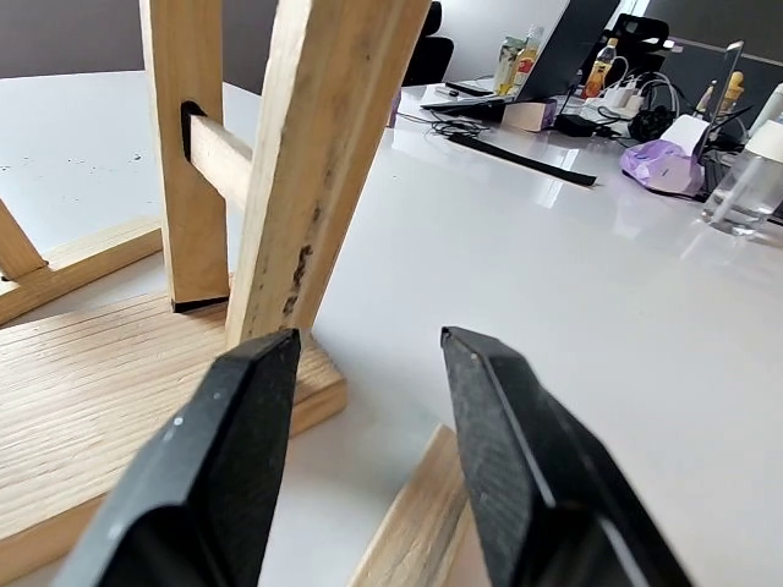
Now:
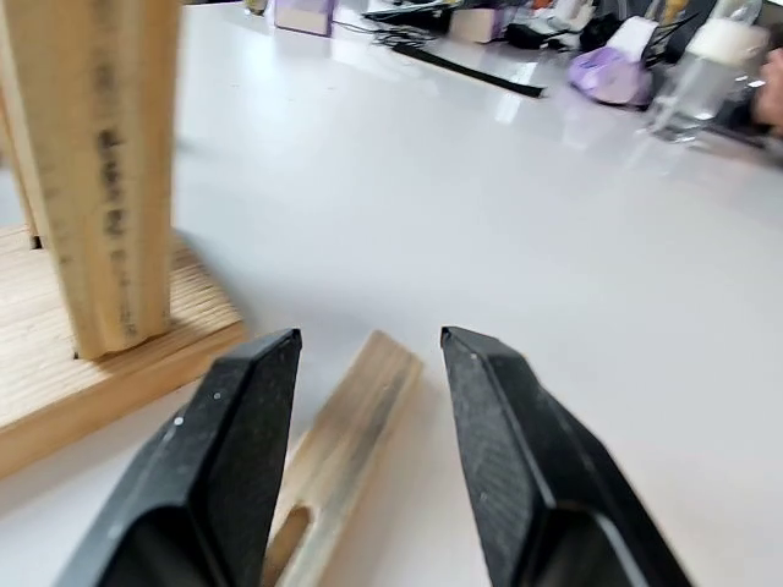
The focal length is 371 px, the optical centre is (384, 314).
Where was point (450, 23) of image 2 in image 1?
[504, 115]
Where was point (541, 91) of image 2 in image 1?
[594, 179]
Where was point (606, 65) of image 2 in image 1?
[659, 157]
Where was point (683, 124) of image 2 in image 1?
[742, 217]
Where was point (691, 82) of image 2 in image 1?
[749, 178]
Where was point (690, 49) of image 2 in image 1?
[747, 148]
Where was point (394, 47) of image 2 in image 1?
[450, 136]
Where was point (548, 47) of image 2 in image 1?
[599, 134]
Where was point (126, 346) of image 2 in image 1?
hidden
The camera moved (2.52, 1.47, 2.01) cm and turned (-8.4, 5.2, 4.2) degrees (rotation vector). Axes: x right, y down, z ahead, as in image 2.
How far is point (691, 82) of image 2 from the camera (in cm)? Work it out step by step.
Match in image 1: (749, 178)
Lens distortion: small
With the camera's turn undone = (749, 178) rotated by (8.4, -5.2, -4.2) degrees = (698, 101)
Parallax in y = 101 - 82 = 19 px
Pixels from centre = 101 - 314 = -213 px
Depth = (focal length · move down - pixels from centre · move ahead) / parallax = (371 · 1.47 - (-213) · 2.01) / 19 = (545.37 - (-428.13)) / 19 = 973.5 / 19 = 51.2 cm
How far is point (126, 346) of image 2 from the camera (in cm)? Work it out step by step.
Match in image 1: hidden, so can't triangulate
Depth by eye ≈ 15.8 cm
